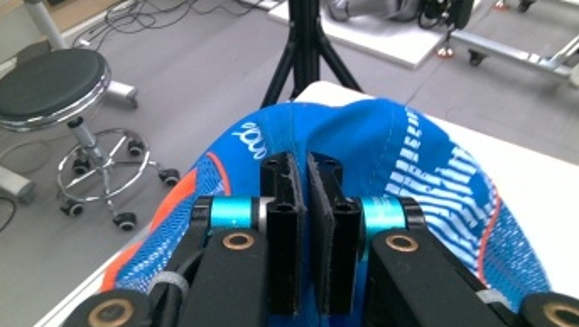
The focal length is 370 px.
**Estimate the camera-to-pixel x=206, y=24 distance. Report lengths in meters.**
2.01 m.

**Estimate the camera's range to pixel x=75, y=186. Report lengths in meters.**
1.24 m.

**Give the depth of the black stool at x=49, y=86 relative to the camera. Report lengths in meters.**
0.90 m.

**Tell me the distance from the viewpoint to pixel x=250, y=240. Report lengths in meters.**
0.07 m.

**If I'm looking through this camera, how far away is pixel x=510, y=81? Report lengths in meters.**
1.55 m.

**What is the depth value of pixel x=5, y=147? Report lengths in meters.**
1.46 m.

